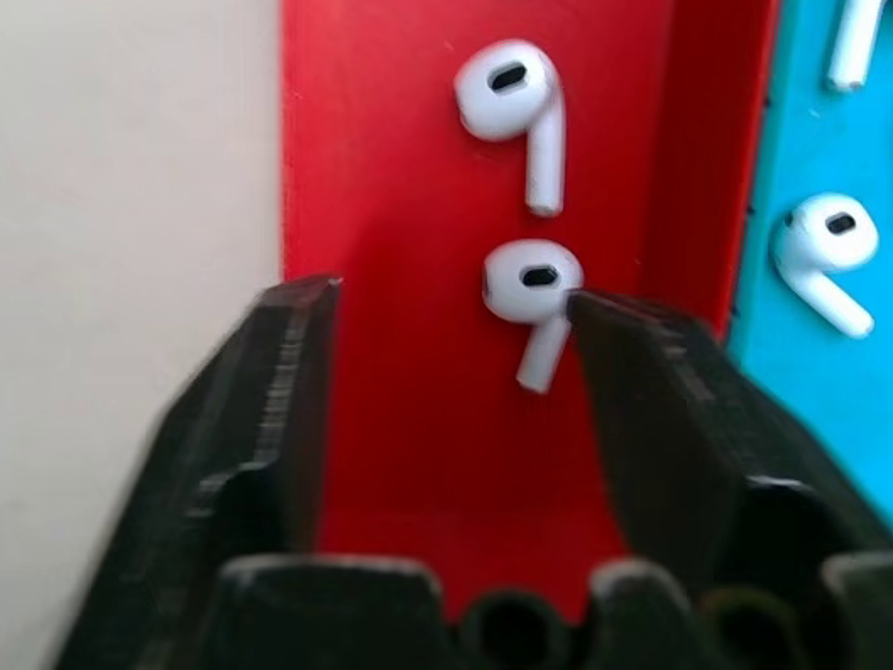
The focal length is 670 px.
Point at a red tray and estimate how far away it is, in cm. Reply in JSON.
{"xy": [447, 420], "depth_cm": 13.4}
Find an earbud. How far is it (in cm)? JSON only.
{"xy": [508, 90], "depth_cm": 11.3}
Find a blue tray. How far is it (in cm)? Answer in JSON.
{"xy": [876, 395], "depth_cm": 14.1}
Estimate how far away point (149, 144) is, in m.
0.123
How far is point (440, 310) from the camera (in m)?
0.131
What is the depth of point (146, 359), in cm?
13.1
